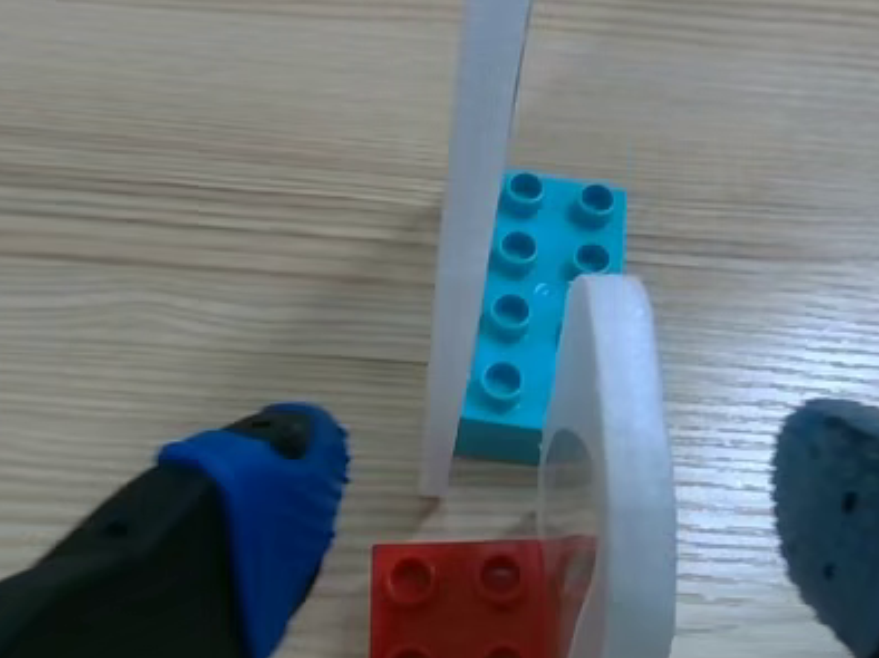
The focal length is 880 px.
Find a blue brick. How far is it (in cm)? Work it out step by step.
Pixel: (561, 226)
Edges: (521, 463), (570, 179)
Span in the image = sqrt((570 - 521)^2 + (463 - 179)^2) = 288 px
Actual span ≈ 6.4 cm
Distance from the camera = focal length * actual span / span in the image = 880 * 6.4 / 288 = 19.6 cm
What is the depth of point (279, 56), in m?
0.236
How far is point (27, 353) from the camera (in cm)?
19.6
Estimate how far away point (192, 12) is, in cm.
24.2
